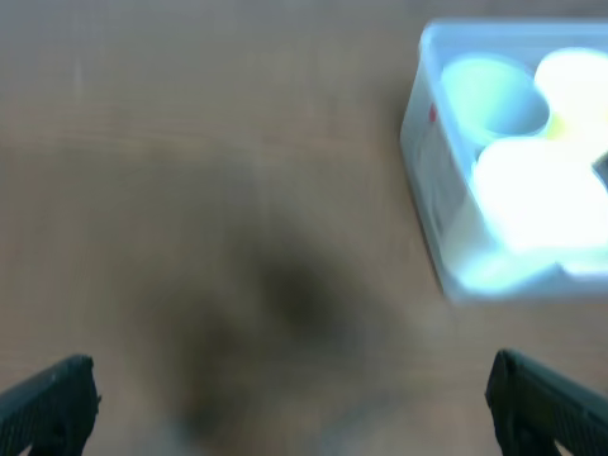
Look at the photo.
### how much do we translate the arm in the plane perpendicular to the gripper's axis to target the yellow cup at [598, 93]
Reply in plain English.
Getting the TCP in line with the yellow cup at [598, 93] takes 22.7 centimetres to the right and 3.1 centimetres up.

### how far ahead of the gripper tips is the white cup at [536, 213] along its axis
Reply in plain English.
To be level with the white cup at [536, 213], the gripper must still advance 13.1 centimetres.

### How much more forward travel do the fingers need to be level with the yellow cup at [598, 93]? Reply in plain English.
The approach-axis offset between the TCP and the yellow cup at [598, 93] is 23.8 centimetres.

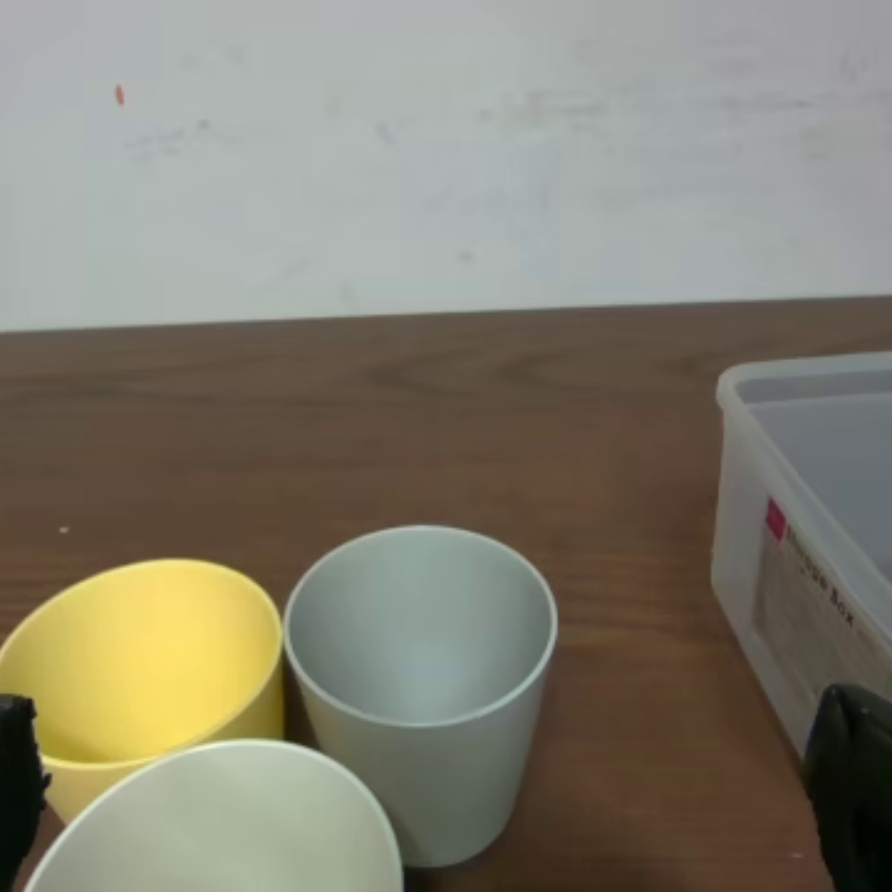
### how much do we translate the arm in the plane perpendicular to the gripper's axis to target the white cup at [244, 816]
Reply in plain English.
Getting the TCP in line with the white cup at [244, 816] takes 3.8 centimetres to the left and 9.1 centimetres down.

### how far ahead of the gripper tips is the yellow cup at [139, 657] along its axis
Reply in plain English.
To be level with the yellow cup at [139, 657], the gripper must still advance 12.9 centimetres.

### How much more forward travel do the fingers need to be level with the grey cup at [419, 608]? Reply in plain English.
The approach-axis offset between the TCP and the grey cup at [419, 608] is 14.6 centimetres.

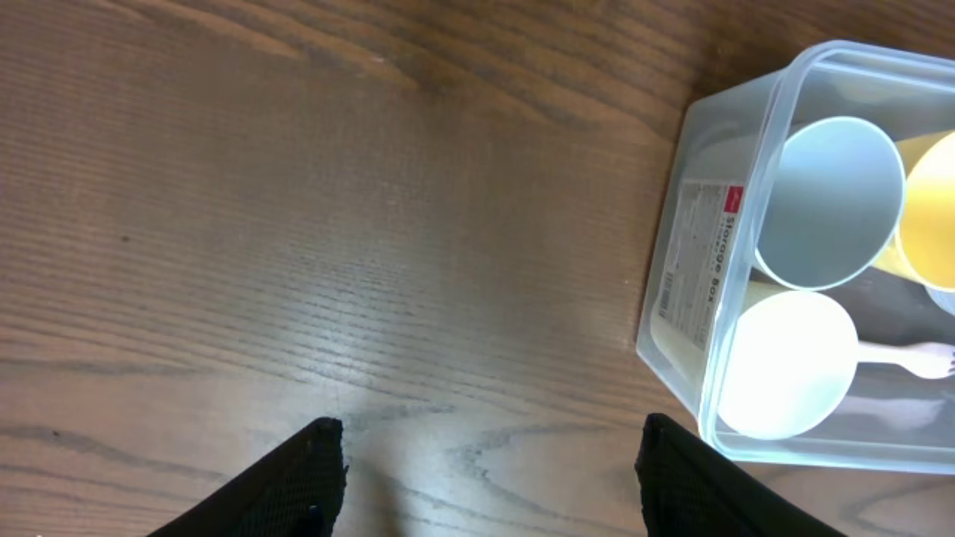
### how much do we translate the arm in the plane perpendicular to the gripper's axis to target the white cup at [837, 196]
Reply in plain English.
Getting the TCP in line with the white cup at [837, 196] takes 17.5 centimetres to the right and 0.1 centimetres up.

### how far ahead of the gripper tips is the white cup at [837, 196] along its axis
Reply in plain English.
To be level with the white cup at [837, 196], the gripper must still advance 15.8 centimetres.

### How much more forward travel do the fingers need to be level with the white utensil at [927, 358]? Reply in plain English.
The approach-axis offset between the TCP and the white utensil at [927, 358] is 20.3 centimetres.

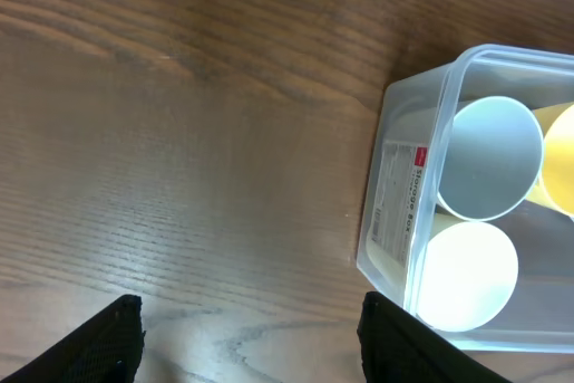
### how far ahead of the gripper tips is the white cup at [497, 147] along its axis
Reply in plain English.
To be level with the white cup at [497, 147], the gripper must still advance 15.8 centimetres.

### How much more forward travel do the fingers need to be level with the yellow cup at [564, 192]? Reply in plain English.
The approach-axis offset between the TCP and the yellow cup at [564, 192] is 14.0 centimetres.

